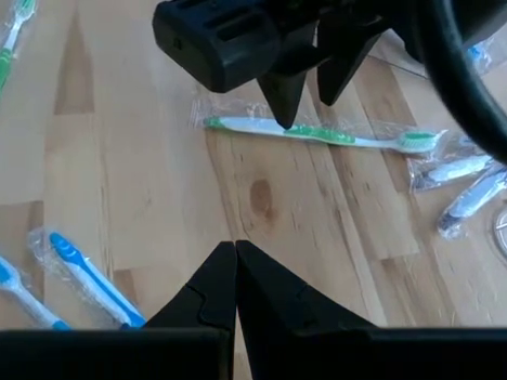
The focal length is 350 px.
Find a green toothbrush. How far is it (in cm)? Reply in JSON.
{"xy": [414, 142], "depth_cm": 27.8}
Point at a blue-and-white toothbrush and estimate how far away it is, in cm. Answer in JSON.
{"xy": [2, 273], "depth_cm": 20.6}
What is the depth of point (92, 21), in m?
0.309
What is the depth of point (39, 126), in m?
0.263
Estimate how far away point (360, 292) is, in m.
0.237
